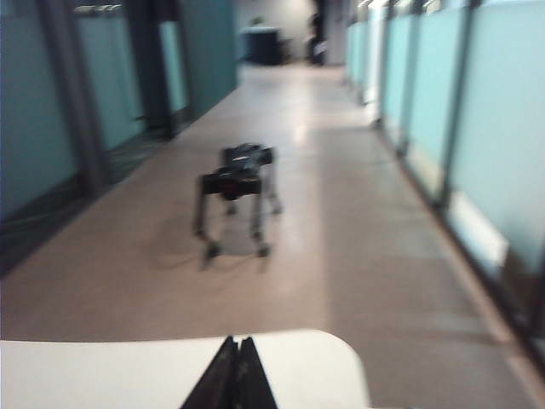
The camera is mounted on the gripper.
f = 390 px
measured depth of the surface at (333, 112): 4.91 m
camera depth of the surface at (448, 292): 1.70 m
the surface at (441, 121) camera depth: 2.48 m
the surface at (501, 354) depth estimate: 1.38 m
